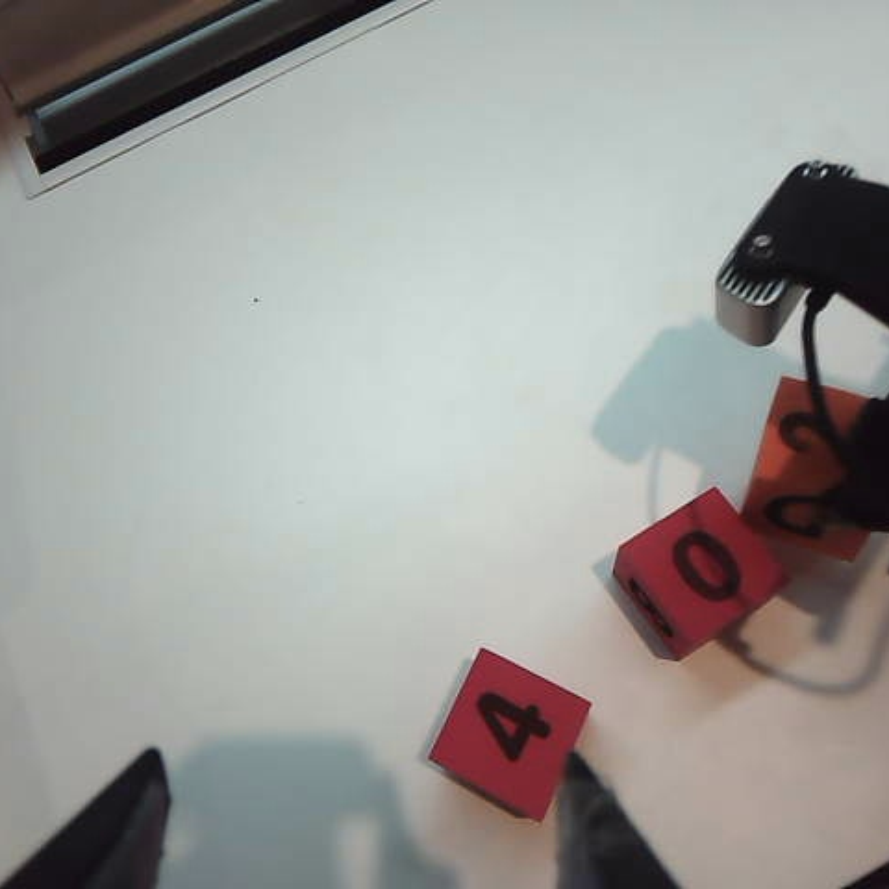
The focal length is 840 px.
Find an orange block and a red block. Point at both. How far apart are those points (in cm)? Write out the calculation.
Orange block: at (799, 463), depth ≈ 35.1 cm
Red block: at (506, 739), depth ≈ 34.2 cm
Gap in the image plane ≈ 16.6 cm
Depth gap = 35.1 - 34.2 = 0.9 cm
Total distance = √(gap in the image plane² + depth gap²) = √(16.6² + 0.9²) = 16.6 cm
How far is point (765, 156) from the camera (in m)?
0.488
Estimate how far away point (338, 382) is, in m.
0.471
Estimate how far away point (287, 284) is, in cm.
50.0
